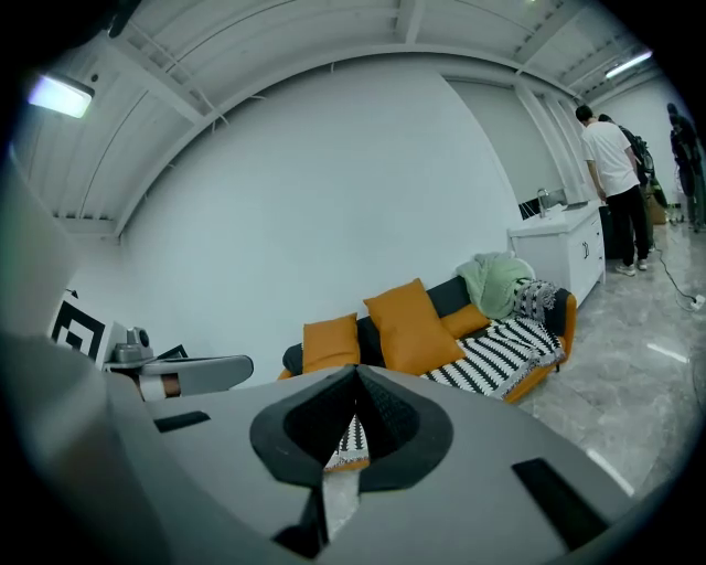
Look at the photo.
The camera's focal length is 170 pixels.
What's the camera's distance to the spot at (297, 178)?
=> ~100.6cm.
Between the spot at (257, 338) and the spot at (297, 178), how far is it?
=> ~122.4cm.
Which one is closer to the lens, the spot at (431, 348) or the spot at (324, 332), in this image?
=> The spot at (431, 348).
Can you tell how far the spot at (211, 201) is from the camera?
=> ~103.0cm.
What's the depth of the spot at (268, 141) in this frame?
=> ~96.5cm.
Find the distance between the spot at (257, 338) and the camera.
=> ~116.3cm.
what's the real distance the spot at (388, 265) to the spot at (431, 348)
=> ~56.5cm.
